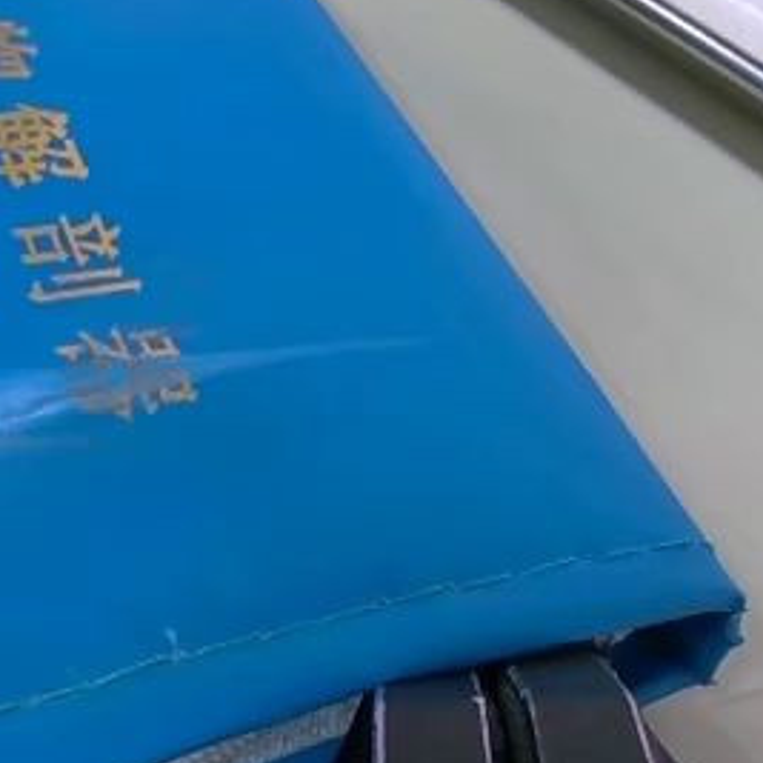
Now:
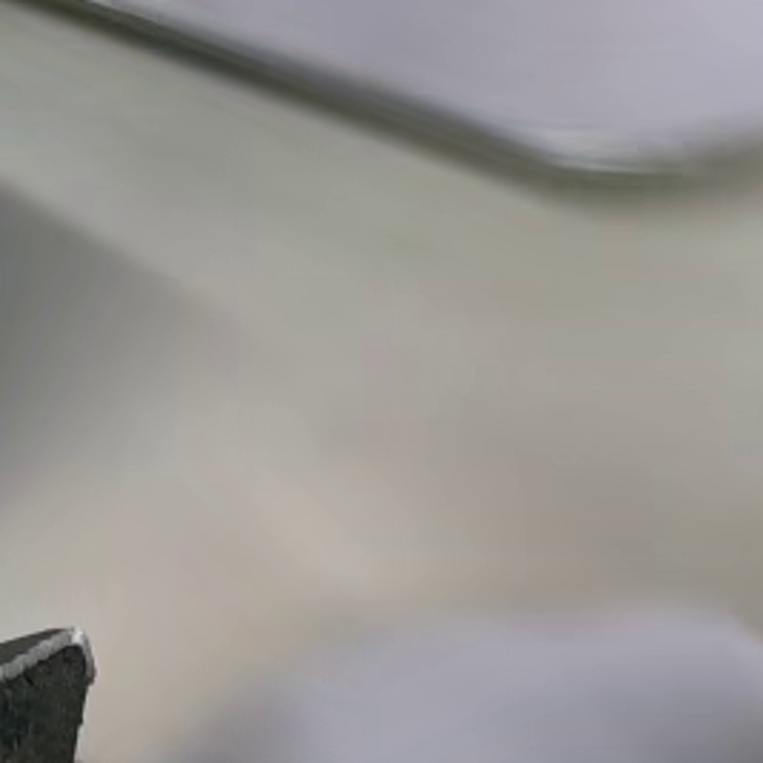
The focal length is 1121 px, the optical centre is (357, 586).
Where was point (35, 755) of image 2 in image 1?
on the gripper
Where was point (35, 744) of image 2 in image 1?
on the gripper
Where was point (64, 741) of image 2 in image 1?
on the gripper
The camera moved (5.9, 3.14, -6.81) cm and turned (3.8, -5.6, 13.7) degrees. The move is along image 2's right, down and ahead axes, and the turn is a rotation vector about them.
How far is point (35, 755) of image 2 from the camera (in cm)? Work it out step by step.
In image 1: it moves with the camera, so can't triangulate
Estimated depth ≈ 8.8 cm
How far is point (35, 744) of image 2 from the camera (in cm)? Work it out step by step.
In image 1: it moves with the camera, so can't triangulate
Estimated depth ≈ 8.8 cm
